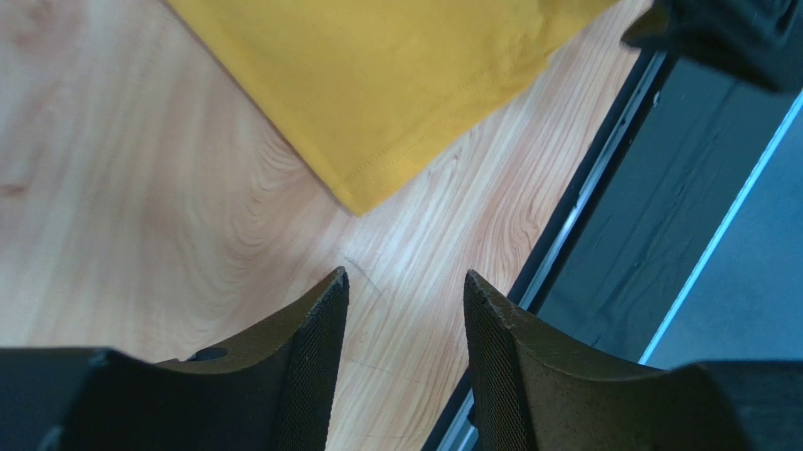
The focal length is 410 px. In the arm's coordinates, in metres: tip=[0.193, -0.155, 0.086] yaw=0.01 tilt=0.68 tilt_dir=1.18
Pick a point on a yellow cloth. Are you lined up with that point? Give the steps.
Yellow cloth: at (374, 76)
Spot straight below the gripper: (361, 226)
Gap right in the picture ≈ 0.006 m
Gap up in the picture ≈ 0.077 m
Picture right, in the arm's axes = (cos(yaw), sin(yaw)) = (cos(0.01), sin(0.01)) = (1.000, 0.010)
Picture up, in the arm's axes = (-sin(yaw), cos(yaw)) = (-0.010, 1.000)
Move = gap right × picture right + gap up × picture up = 0.006 × (1.000, 0.010) + 0.077 × (-0.010, 1.000) = (0.005, 0.077) m
New position = tip + move = (0.193, -0.155) + (0.005, 0.077) = (0.198, -0.078) m
Distance to move = √(0.005² + 0.077²) = 0.077 m
Lined up (within 0.02 m)? 0.077 ≥ 0.02, so no
